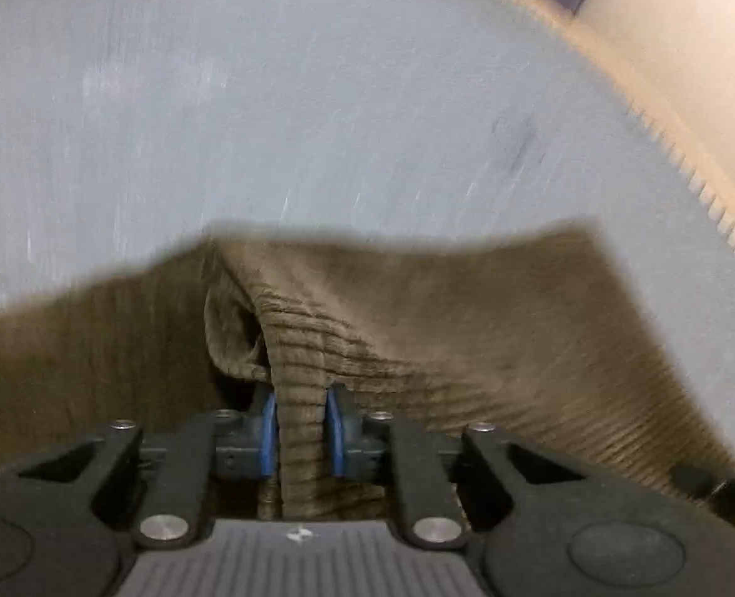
Q: What's the range from the camera to point (524,208)? Tell me briefly.
A: I'd say 41.4 cm.
Q: Where along the depth axis is point (141,195), counting from the camera? Tell me briefly.
A: Approximately 26.1 cm.
Q: What is the distance between the camera and point (178,47)? Tell me briefly.
A: It's roughly 37.2 cm from the lens.
Q: At what distance from the camera does point (399,158) appear? Tell me briefly.
A: Maybe 38.2 cm.
Q: Of point (670,192) and point (437,136), which is a longer way from the camera? Tell me briefly.
A: Point (670,192) is further.
Q: Please compute the straight-line distance between point (437,136) and point (670,192). Tell me briefly.
A: They're about 50.5 cm apart.
Q: distance from camera to point (348,120)? Tell me briefly.
A: Close to 38.8 cm.
